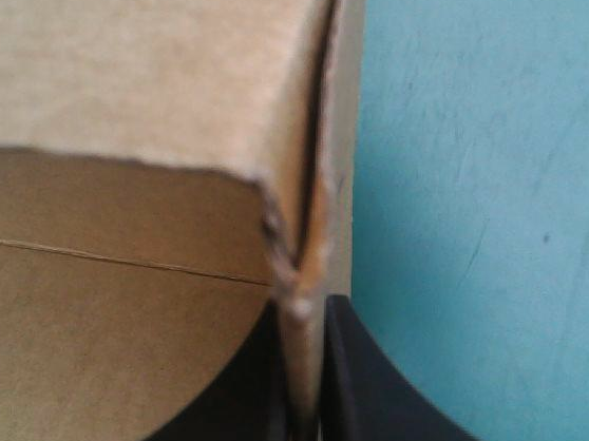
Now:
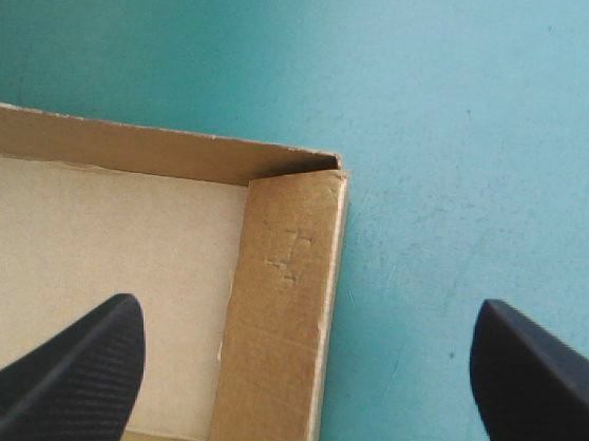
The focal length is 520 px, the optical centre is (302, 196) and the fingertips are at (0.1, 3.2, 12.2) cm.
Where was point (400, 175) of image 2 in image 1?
[479, 32]
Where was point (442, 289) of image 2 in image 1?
[534, 164]
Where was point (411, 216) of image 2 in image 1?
[493, 80]
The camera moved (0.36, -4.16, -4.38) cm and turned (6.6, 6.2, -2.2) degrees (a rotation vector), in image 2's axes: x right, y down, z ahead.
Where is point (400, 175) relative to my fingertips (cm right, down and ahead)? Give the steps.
Match in image 1: (479, 32)
Lens distortion: small
Corrected for the turn = (479, 32) rotated by (-6.6, -6.2, 2.2) degrees = (419, 105)
Parallax in y = 105 - 175 = -70 px
Pixels from centre = 105 - 196 = -91 px
Depth = (focal length · move down - pixels from centre · move ahead) / parallax = (520 · (-4.16) - (-91) · (-4.38)) / (-70) = (-2163.2 - 398.58) / (-70) = -2561.78 / (-70) = 36.6 cm
Right of the camera = (x - centre x) · depth / focal length = (400 - 302) · 36.6 / 520 = 6.9 cm
Down from the camera = (y - centre y) · depth / focal length = (175 - 196) · 36.6 / 520 = -1.5 cm
From the fingertips = (right, down, depth) - fingertips = (6.9, -1.5, 36.6) - (0.1, 3.2, 12.2) = (6.8, -4.7, 24.4) cm
Would closing now pinch that exact spot? no
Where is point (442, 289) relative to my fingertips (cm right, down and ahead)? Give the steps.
Match in image 1: (534, 164)
Lens distortion: small
Corrected for the turn = (534, 164) rotated by (-6.6, -6.2, 2.2) degrees = (469, 232)
Parallax in y = 232 - 289 = -57 px
Pixels from centre = 232 - 196 = 36 px
Depth = (focal length · move down - pixels from centre · move ahead) / parallax = (520 · (-4.16) - 36 · (-4.38)) / (-57) = (-2163.2 - (-157.68)) / (-57) = -2005.52 / (-57) = 35.2 cm
Right of the camera = (x - centre x) · depth / focal length = (442 - 302) · 35.2 / 520 = 9.5 cm
Down from the camera = (y - centre y) · depth / focal length = (289 - 196) · 35.2 / 520 = 6.3 cm
From the fingertips = (right, down, depth) - fingertips = (9.5, 6.3, 35.2) - (0.1, 3.2, 12.2) = (9.4, 3.1, 23.0) cm
Would closing now pinch that exact spot? no
